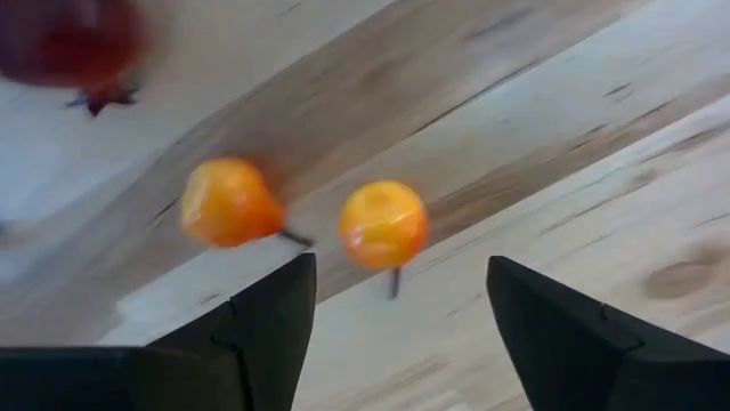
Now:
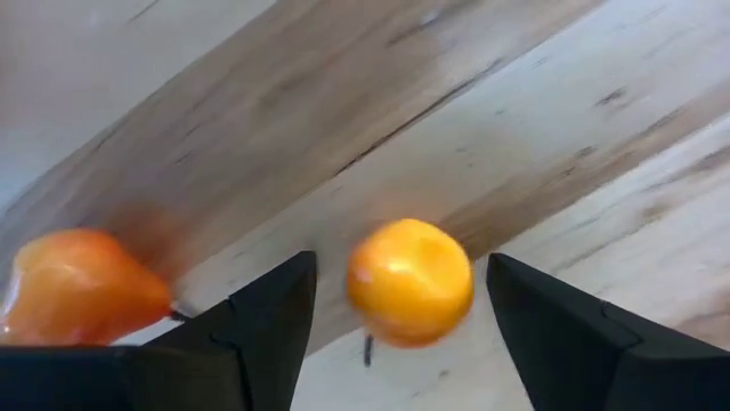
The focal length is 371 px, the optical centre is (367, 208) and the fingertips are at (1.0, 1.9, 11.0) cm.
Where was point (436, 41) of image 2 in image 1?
[494, 42]
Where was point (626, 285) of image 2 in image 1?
[618, 238]
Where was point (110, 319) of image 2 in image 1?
[246, 227]
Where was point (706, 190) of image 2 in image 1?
[688, 162]
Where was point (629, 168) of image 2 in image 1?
[629, 143]
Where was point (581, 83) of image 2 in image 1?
[598, 78]
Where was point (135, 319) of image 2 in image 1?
[261, 231]
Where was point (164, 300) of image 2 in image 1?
[279, 221]
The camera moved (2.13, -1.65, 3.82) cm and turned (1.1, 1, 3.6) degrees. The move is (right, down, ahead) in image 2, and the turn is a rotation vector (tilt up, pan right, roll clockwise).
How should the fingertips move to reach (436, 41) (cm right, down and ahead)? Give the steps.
Same point in image 1: (494, 42)
Lens distortion: small
With the camera's turn undone = (494, 42) rotated by (-1.1, -1, -3.6) degrees = (475, 44)
Shift in x = 475 - 436 = 39 px
Pixels from centre = 475 - 367 = 108 px
Depth = (focal length * move right - pixels from centre * move ahead) / shift = (371 * 2.13 - 108 * 3.82) / 39 = (790.23 - 412.56) / 39 = 377.67 / 39 = 9.7 cm
Right of the camera = (x - centre x) * depth / focal length = (436 - 367) * 9.7 / 371 = 1.8 cm
Down from the camera = (y - centre y) * depth / focal length = (41 - 208) * 9.7 / 371 = -4.4 cm
Offset = (right, down, depth) - fingertips = (1.8, -4.4, 9.7) - (1.0, 1.9, 11.0) = (0.8, -6.3, -1.3) cm
Would closing now pinch that exact spot? no
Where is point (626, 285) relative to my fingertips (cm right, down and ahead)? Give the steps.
Same point in image 1: (618, 238)
Lens distortion: small
With the camera's turn undone = (618, 238) rotated by (-1.1, -1, -3.6) degrees = (611, 229)
Shift in y = 229 - 285 = -56 px
Pixels from centre = 229 - 208 = 21 px
Depth = (focal length * move down - pixels from centre * move ahead) / shift = (371 * (-1.65) - 21 * 3.82) / (-56) = (-612.15 - 80.22) / (-56) = -692.37 / (-56) = 12.4 cm
Right of the camera = (x - centre x) * depth / focal length = (626 - 367) * 12.4 / 371 = 8.7 cm
Down from the camera = (y - centre y) * depth / focal length = (285 - 208) * 12.4 / 371 = 2.6 cm
Offset = (right, down, depth) - fingertips = (8.7, 2.6, 12.4) - (1.0, 1.9, 11.0) = (7.7, 0.7, 1.4) cm
Would closing now pinch that exact spot? no
